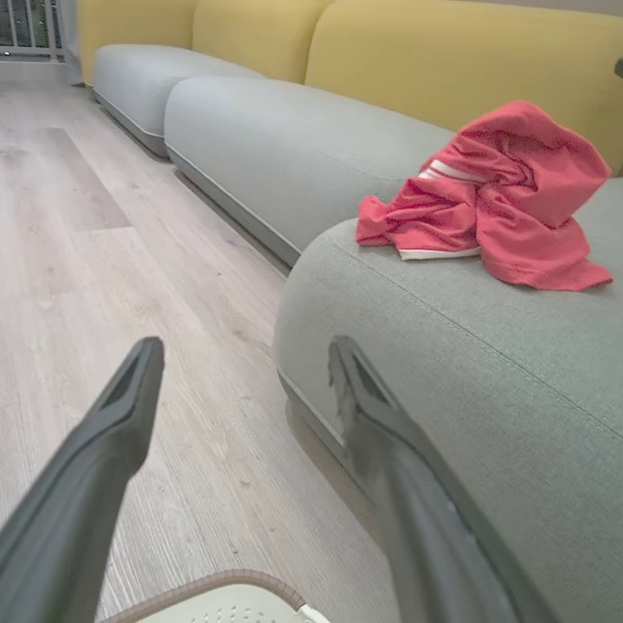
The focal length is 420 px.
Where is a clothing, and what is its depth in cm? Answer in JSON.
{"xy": [502, 190], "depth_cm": 46.0}
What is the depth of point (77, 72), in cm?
307.6
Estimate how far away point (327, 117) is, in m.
1.110
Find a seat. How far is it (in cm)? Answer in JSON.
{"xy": [571, 416], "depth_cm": 34.0}
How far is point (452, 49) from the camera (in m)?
1.203
